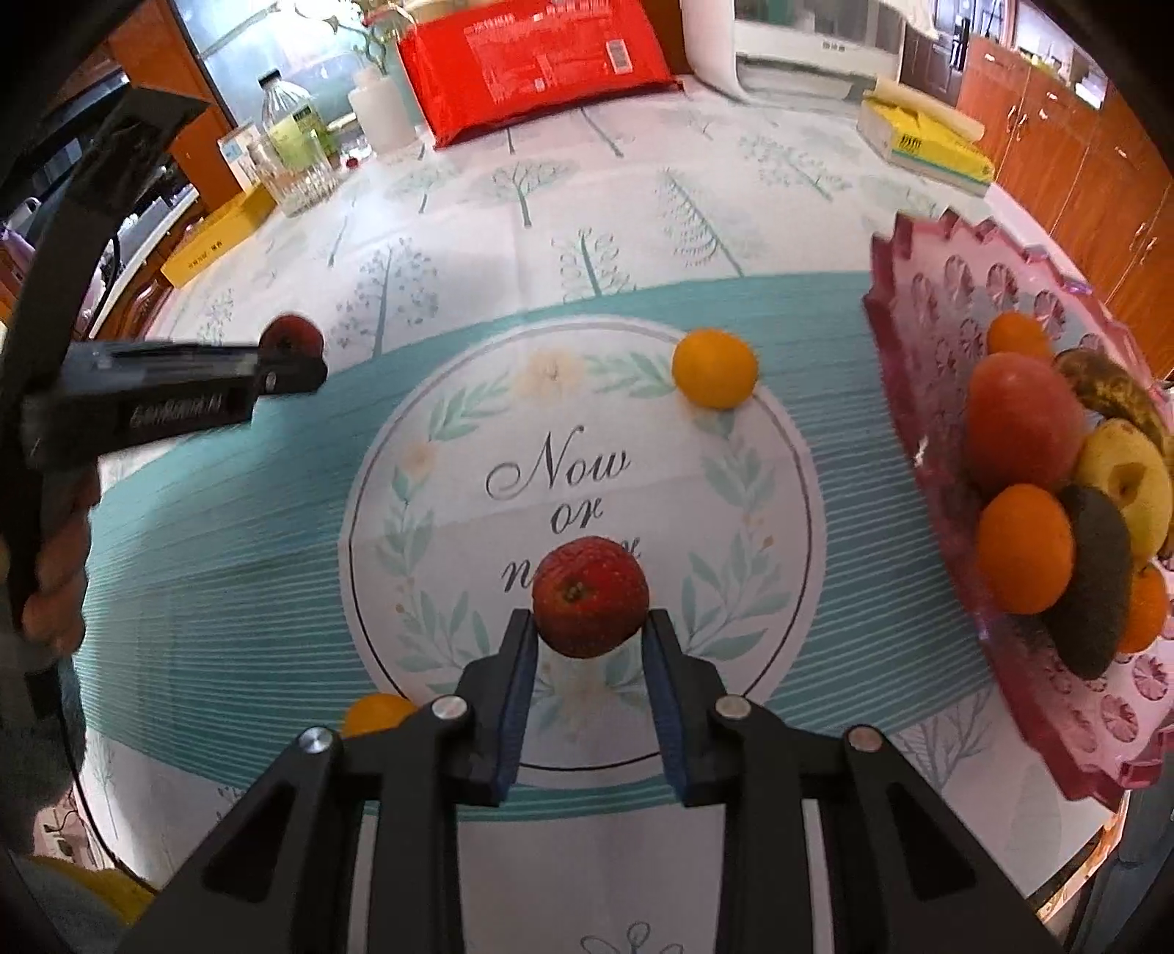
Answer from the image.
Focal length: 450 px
the red fruit located at column 588, row 584 distance from lens: 0.109m
the small orange fruit located at column 715, row 365 / the red fruit located at column 588, row 584 distance: 0.099m
the red fruit located at column 588, row 584 width (real): 0.030m
